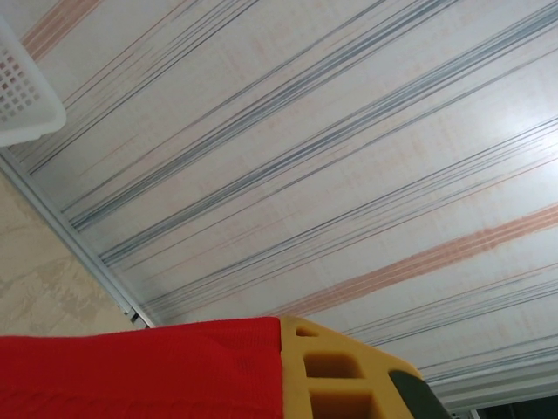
- distance camera to the basket near column 22, row 97: 44 cm
- point column 64, row 277 z-depth: 47 cm
- farther one between point column 78, row 28 and point column 513, row 394: Point column 513, row 394
- point column 473, row 39 / the basket near column 22, row 97 distance: 56 cm
- further back: point column 35, row 88 or point column 131, row 250: Point column 131, row 250
- camera range to point column 432, row 37: 37 cm
